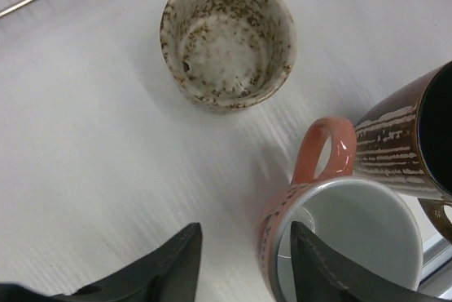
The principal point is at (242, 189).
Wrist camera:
From the gripper camera's point of view, where exactly is the speckled beige cup? Please answer with x, y, z in inches using the axes x forward, y left, z up.
[7.8, 0.4, 3.5]
